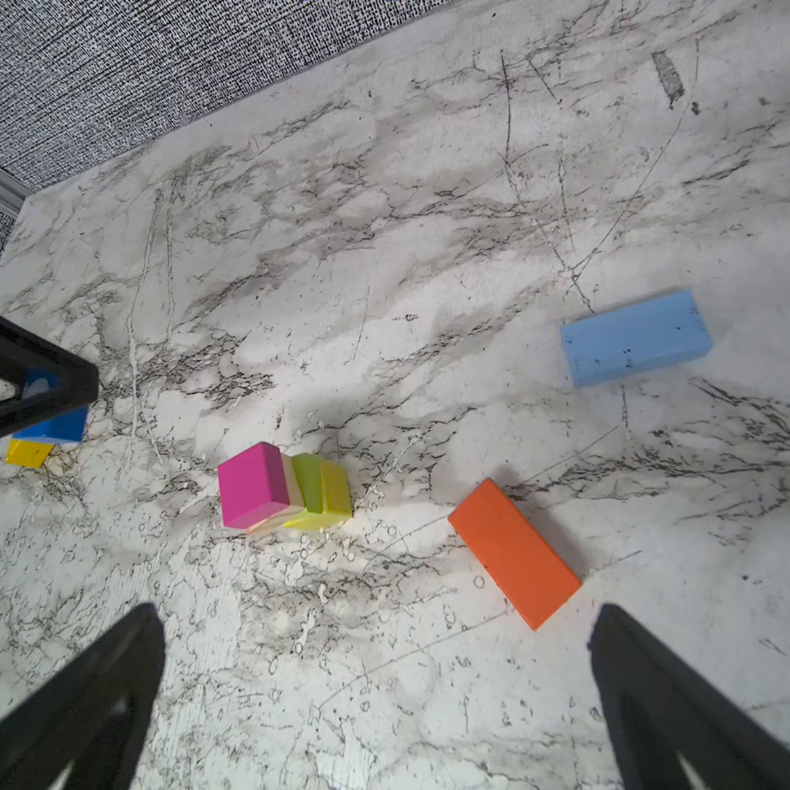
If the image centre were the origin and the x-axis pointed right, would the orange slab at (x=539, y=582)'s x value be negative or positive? positive
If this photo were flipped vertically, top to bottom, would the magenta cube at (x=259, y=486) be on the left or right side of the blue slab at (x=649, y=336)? left
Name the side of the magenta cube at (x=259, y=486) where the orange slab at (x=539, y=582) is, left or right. right
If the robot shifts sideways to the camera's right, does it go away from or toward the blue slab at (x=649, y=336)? toward
